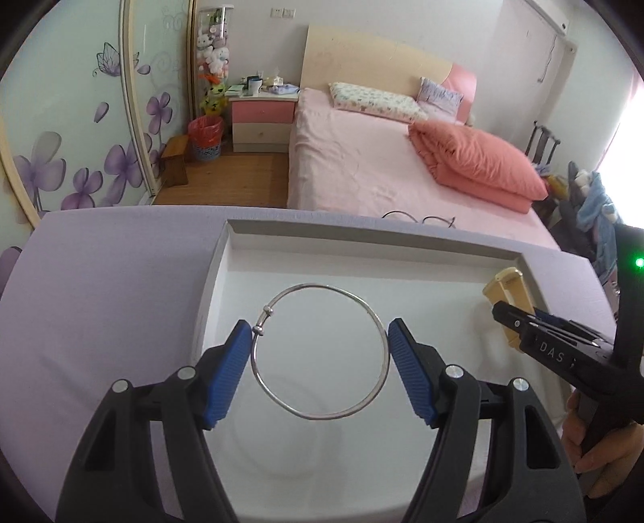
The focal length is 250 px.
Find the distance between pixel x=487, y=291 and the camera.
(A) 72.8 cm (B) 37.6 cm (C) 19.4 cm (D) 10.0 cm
C
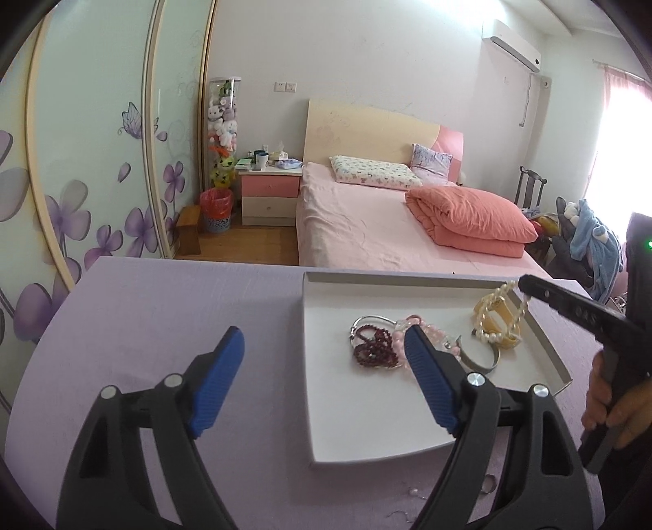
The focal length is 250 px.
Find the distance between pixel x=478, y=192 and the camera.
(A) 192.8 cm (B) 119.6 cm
B
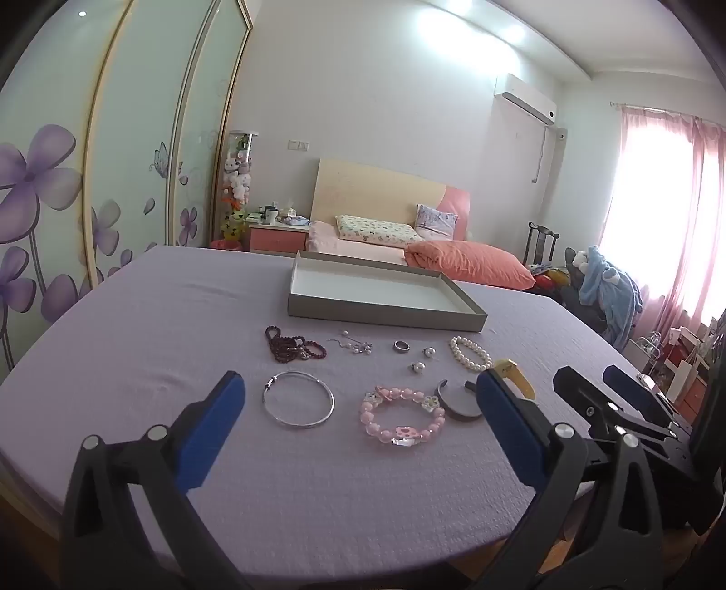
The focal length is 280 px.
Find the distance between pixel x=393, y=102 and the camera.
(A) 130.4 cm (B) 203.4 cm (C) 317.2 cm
B
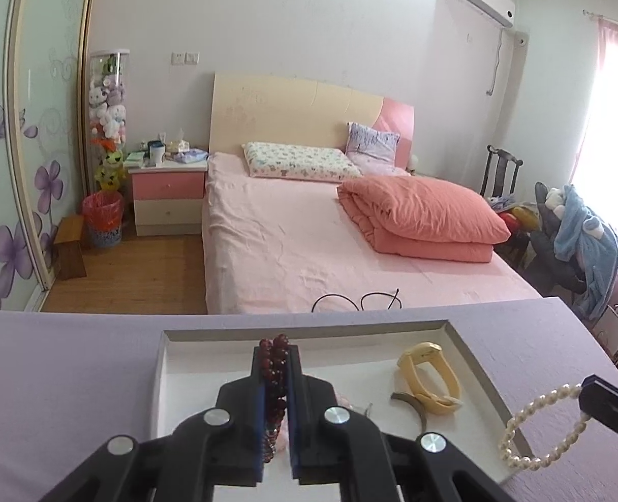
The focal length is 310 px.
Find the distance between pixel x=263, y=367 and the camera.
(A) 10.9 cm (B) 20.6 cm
A
